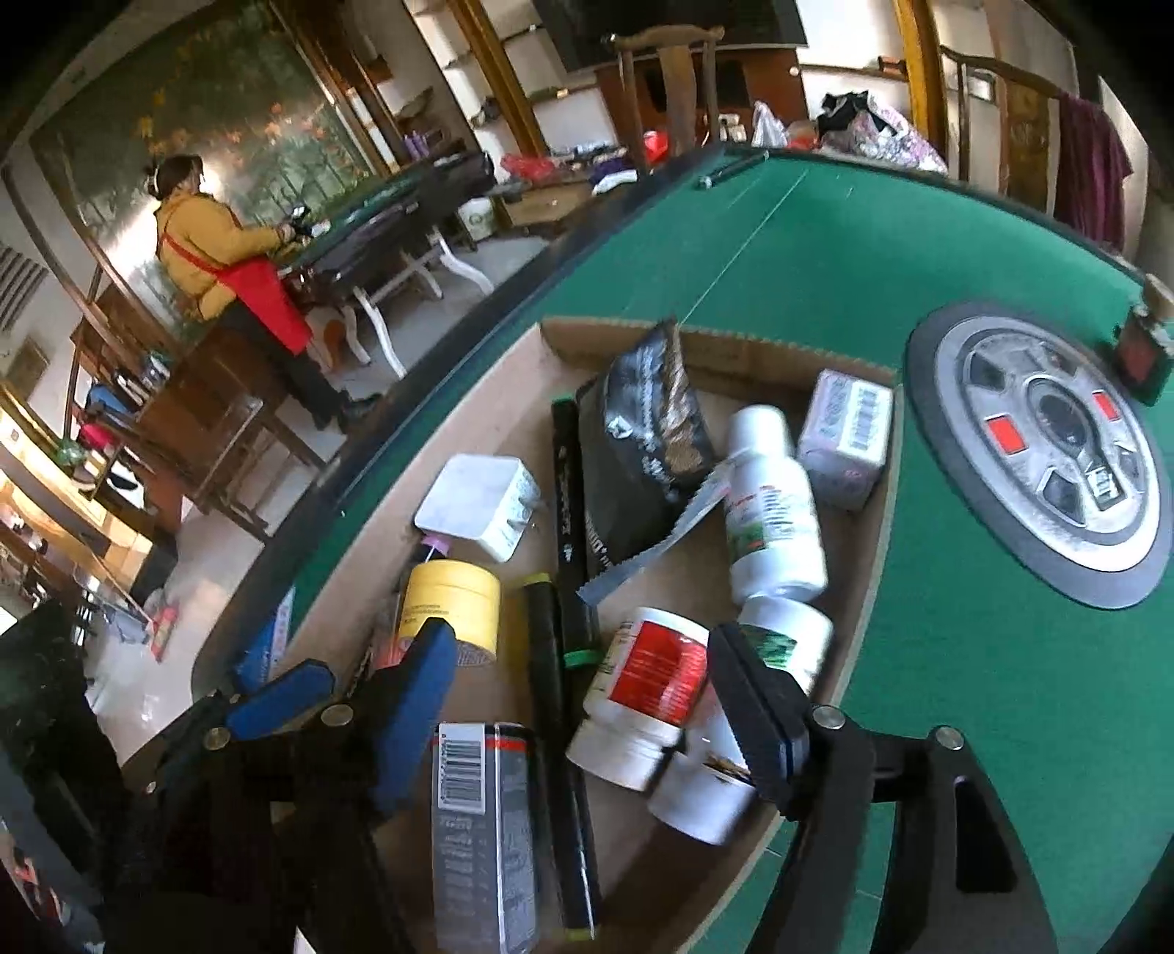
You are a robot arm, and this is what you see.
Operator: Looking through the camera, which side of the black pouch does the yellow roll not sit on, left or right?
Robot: right
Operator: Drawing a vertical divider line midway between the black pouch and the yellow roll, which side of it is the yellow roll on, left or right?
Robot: left
